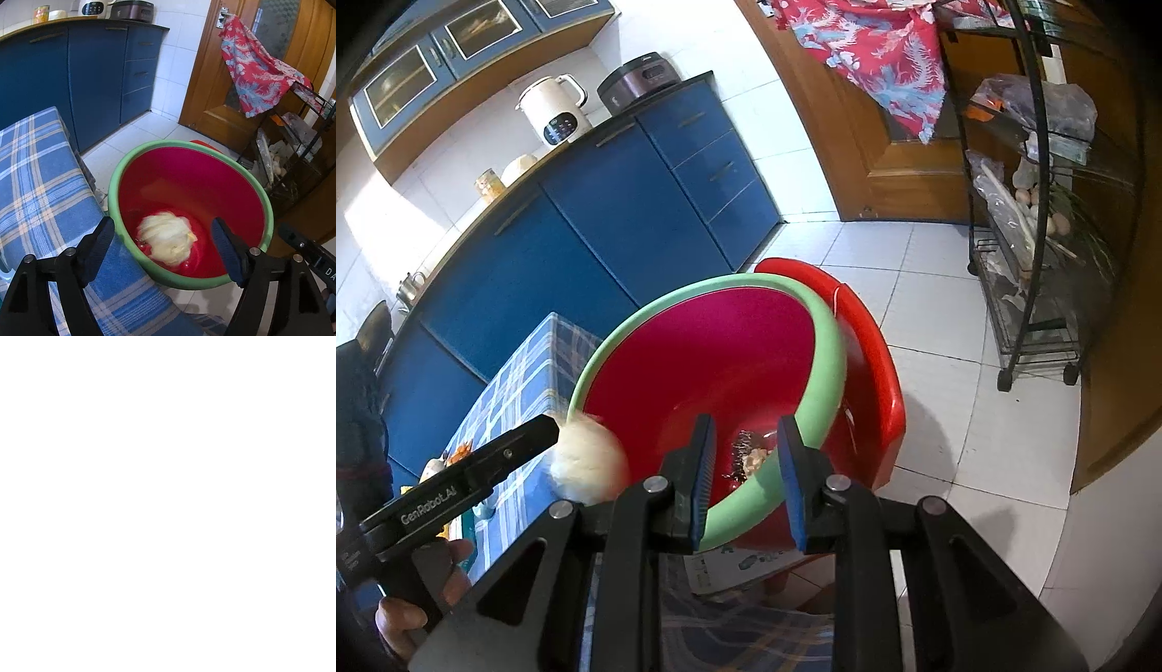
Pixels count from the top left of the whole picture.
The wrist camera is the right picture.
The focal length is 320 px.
* **the spot at pixel (765, 146) distance from the red stool near (873, 372):** 118.9 cm
* **the spot at pixel (561, 393) camera range:** 30.3 cm
* **the red stool near (873, 372)/the spot at pixel (726, 602) farther from lens:** The spot at pixel (726, 602)
* **depth order the spot at pixel (886, 234) vs the spot at pixel (671, 137) - farther:** The spot at pixel (886, 234)
* **distance the spot at pixel (726, 602) to the spot at pixel (671, 137):** 121.6 cm
